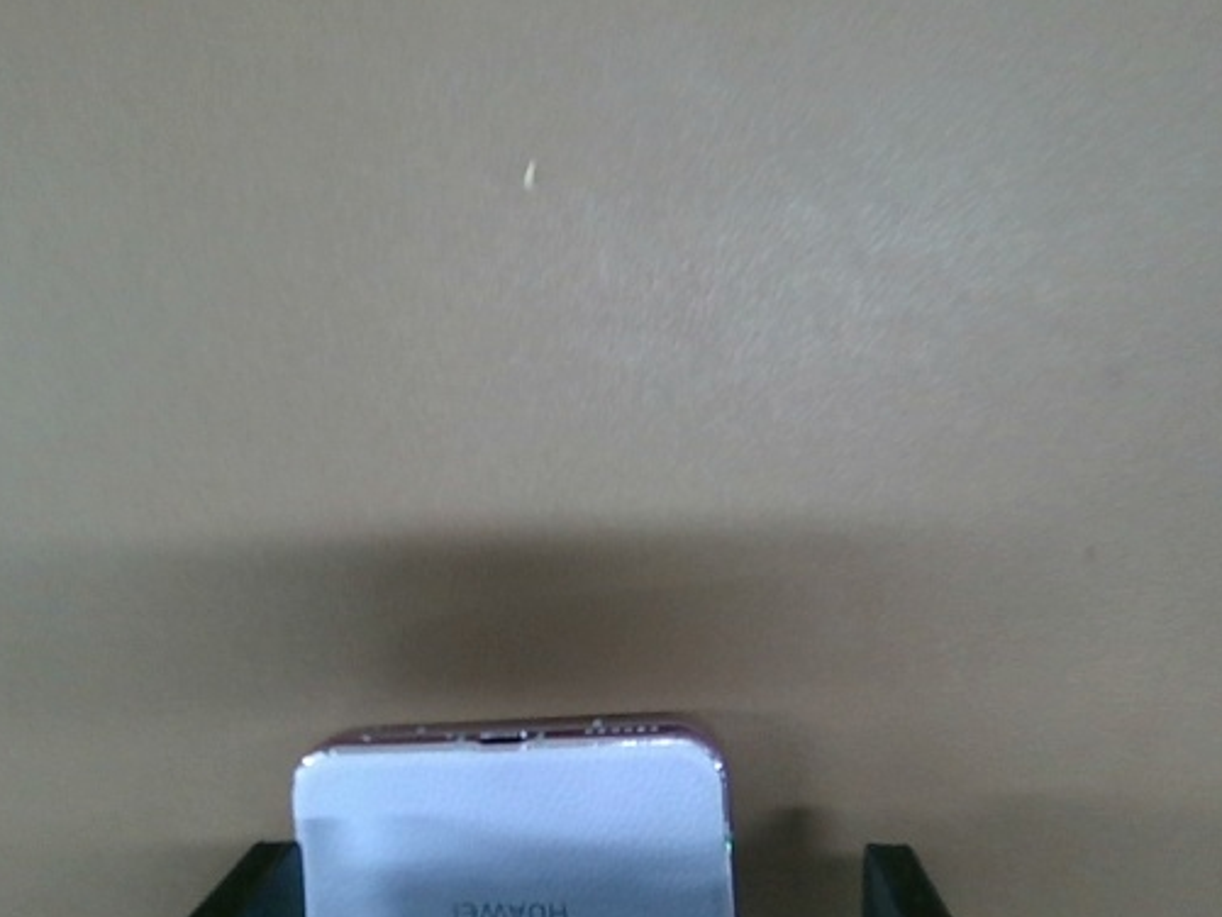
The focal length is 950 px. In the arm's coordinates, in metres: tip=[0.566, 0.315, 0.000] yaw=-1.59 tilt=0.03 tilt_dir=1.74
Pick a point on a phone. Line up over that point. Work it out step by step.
Phone: pixel (520, 881)
Where the gripper would land: (584, 865)
Gap right in the image ≈ -0.010 m
Gap up in the image ≈ 0.000 m
Image right, in the arm's axes = (cos(yaw), sin(yaw)) = (cos(-1.59), sin(-1.59)) = (-0.019, -1.000)
Image up, in the arm's axes = (-sin(yaw), cos(yaw)) = (1.000, -0.019)
Move = gap right * image right + gap up * image up = -0.010 * (-0.019, -1.000) + 0.000 * (1.000, -0.019) = (0.000, 0.010) m
Goal = tip + move = (0.566, 0.315) + (0.000, 0.010) = (0.566, 0.325) m
Distance to move = sqrt(0.000^2 + 0.010^2) = 0.010 m
Lined up before moving (within 0.02 m)? 0.010 < 0.02, so yes
